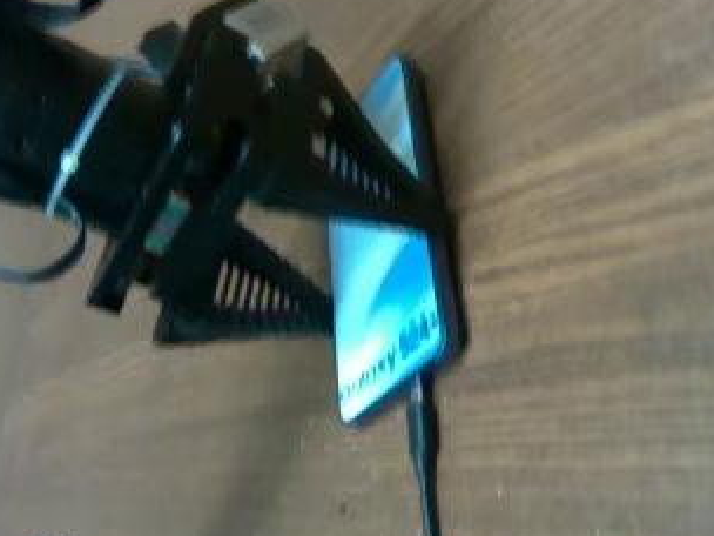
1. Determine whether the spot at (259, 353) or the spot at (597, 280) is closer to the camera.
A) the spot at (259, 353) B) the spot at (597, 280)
B)
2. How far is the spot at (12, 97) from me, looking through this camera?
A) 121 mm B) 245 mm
B)
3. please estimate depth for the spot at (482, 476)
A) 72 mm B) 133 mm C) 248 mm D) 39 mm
C)
